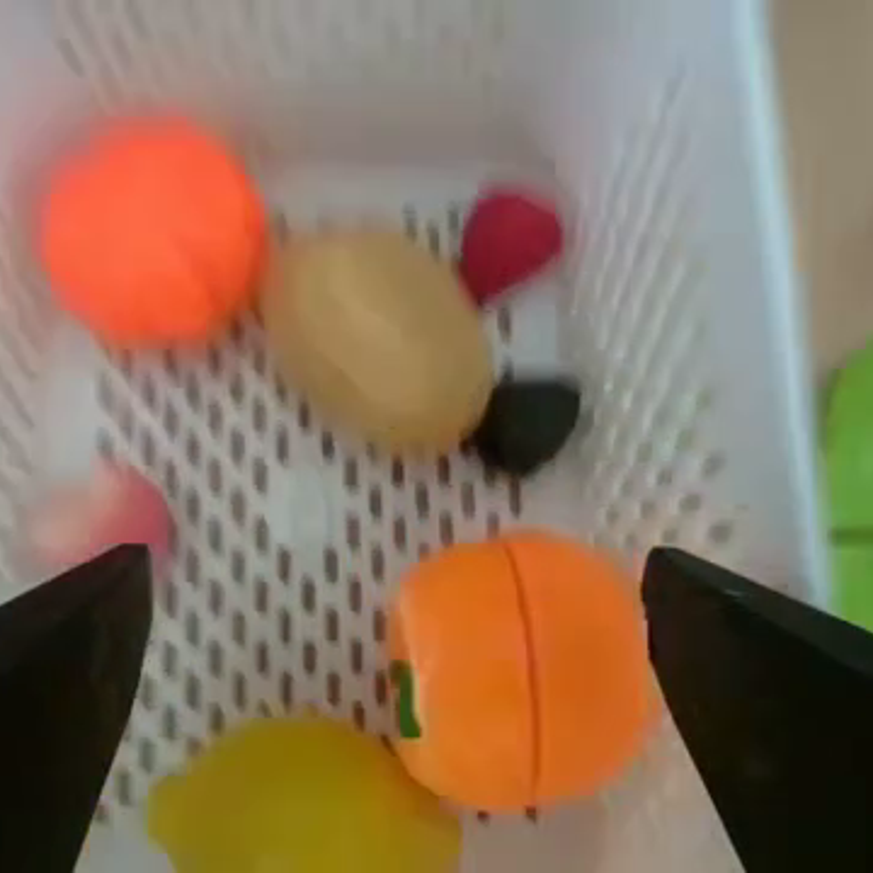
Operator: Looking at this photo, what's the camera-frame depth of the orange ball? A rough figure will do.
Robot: 158 millimetres
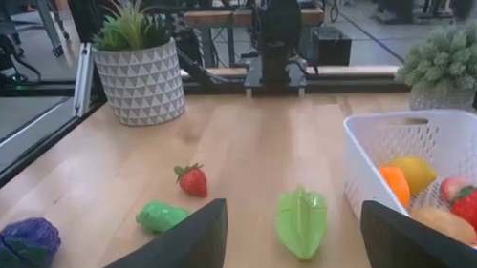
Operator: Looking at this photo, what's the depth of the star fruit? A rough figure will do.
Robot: 282 millimetres
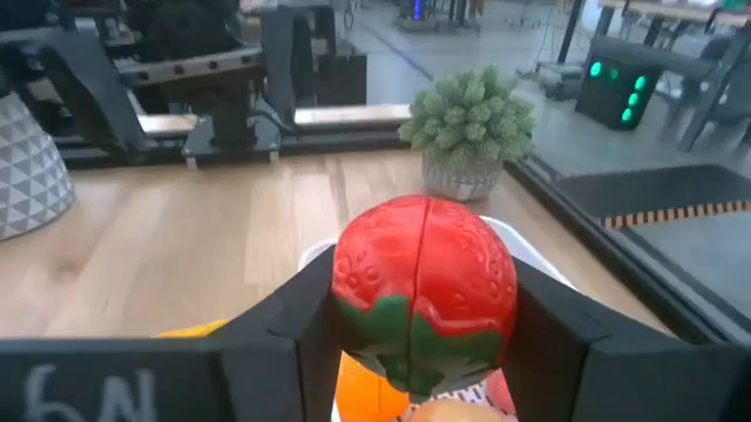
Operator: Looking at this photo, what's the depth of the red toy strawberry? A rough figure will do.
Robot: 71 millimetres
